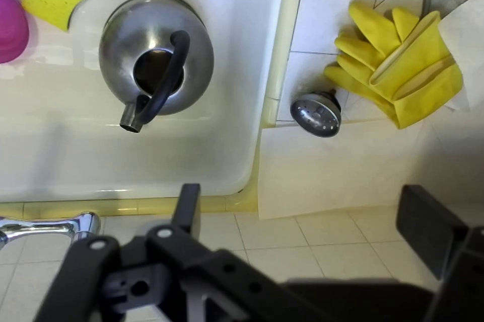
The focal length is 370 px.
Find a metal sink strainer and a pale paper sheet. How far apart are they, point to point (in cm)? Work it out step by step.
Metal sink strainer: at (316, 113), depth ≈ 54.9 cm
Pale paper sheet: at (332, 171), depth ≈ 65.4 cm
Difference in the image plane ≈ 10.4 cm
Depth difference = 65.4 - 54.9 = 10.5 cm
Straight-line distance = √(difference in the image plane² + depth difference²) = √(10.4² + 10.5²) = 14.8 cm
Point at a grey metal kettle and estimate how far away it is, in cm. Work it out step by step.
Location: (118, 59)
Edges: (103, 76), (209, 38)
Size in pixels = √((209 - 103)² + (76 - 38)²) = 113 px
Real size ≈ 18.2 cm
Distance = focal length × real size / size in pixels = 370 × 18.2 / 113 = 59.6 cm
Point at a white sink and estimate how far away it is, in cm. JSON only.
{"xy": [70, 158], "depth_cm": 65.7}
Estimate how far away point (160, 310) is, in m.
0.114
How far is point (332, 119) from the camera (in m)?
0.540
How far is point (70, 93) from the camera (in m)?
0.662
